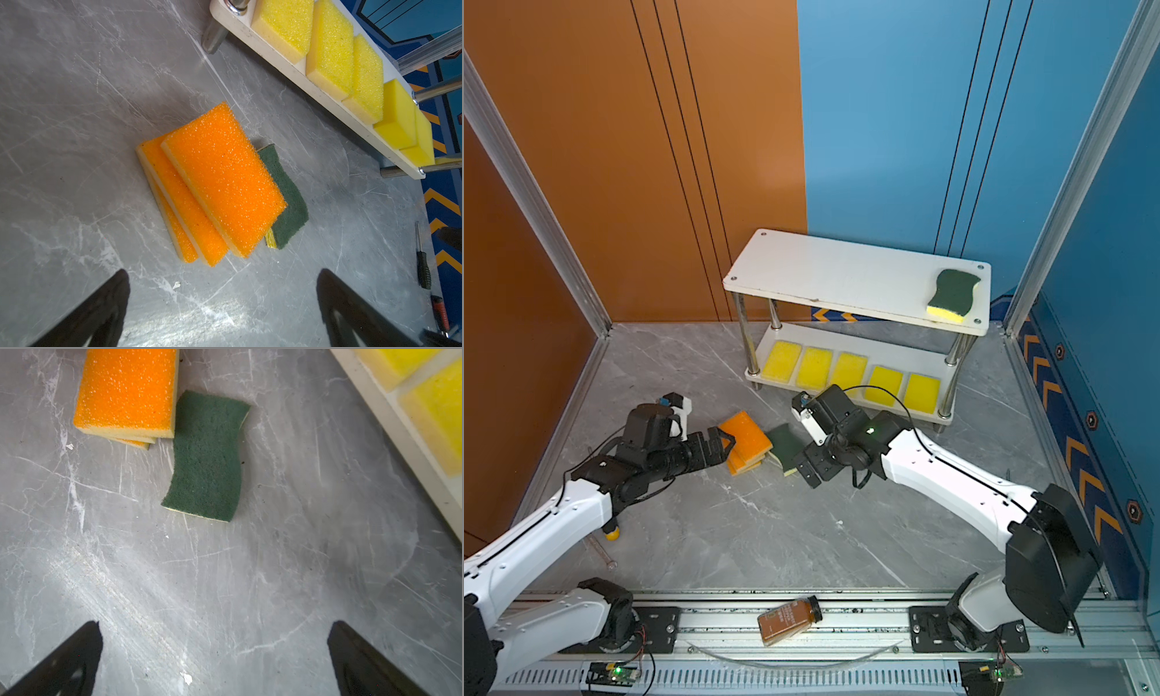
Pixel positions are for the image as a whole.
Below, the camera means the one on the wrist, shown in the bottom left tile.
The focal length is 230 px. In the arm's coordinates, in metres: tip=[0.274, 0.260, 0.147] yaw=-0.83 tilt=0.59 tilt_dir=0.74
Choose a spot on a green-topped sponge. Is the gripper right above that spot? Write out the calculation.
Green-topped sponge: pixel (206, 458)
Going straight down, the gripper lands at: (215, 575)
Offset right in the image ~ -0.009 m
Offset up in the image ~ 0.106 m
Image right, in the arm's axes = (cos(yaw), sin(yaw)) = (cos(-0.83), sin(-0.83)) = (0.675, -0.738)
Image up, in the arm's axes = (-sin(yaw), cos(yaw)) = (0.738, 0.675)
Move = offset right * image right + offset up * image up = -0.009 * (0.675, -0.738) + 0.106 * (0.738, 0.675) = (0.072, 0.078) m
Goal = tip + move = (0.274, 0.260) + (0.072, 0.078) = (0.346, 0.338) m
Length of the move = sqrt(0.072**2 + 0.078**2) = 0.106 m
Lined up (within 0.02 m)? 0.106 >= 0.02, so no
